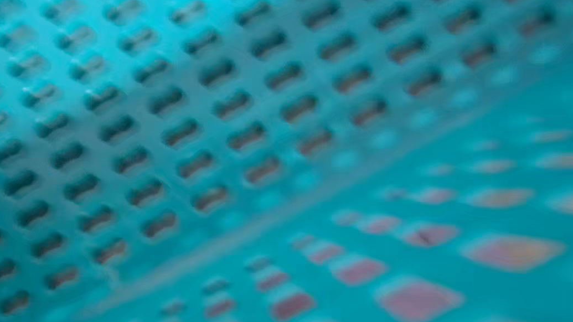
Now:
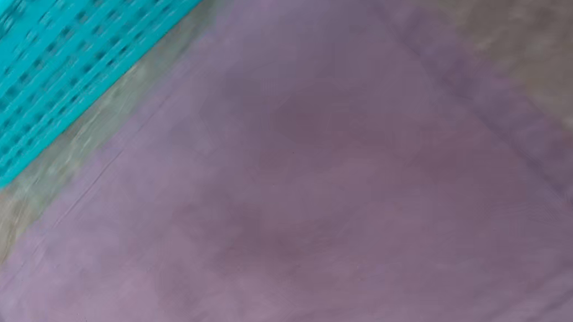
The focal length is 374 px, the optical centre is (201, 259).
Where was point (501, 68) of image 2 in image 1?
out of view
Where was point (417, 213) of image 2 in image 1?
out of view
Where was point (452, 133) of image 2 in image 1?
out of view
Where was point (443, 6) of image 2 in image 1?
out of view
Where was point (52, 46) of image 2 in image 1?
out of view
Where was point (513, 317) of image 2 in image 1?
out of view
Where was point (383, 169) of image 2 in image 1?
out of view
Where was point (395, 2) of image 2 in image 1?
out of view
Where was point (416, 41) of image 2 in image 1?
out of view
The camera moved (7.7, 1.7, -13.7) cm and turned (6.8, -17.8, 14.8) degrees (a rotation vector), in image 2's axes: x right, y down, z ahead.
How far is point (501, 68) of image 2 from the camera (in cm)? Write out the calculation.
Match in image 1: out of view, so can't triangulate
Depth by eye ≈ 15.7 cm
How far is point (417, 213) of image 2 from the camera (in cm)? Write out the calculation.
Match in image 1: out of view, so can't triangulate
Depth by eye ≈ 16.7 cm
